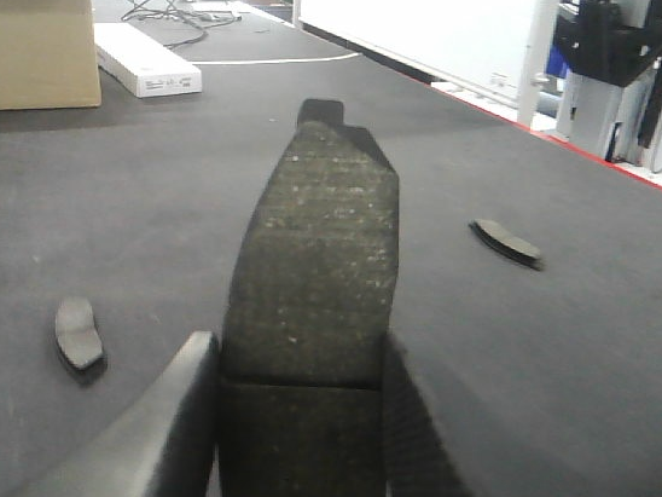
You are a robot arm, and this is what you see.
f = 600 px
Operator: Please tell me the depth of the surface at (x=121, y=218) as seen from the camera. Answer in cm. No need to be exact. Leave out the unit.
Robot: 74
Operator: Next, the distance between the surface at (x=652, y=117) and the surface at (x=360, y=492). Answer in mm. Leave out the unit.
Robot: 1891
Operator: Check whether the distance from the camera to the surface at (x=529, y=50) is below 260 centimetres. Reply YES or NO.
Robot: YES
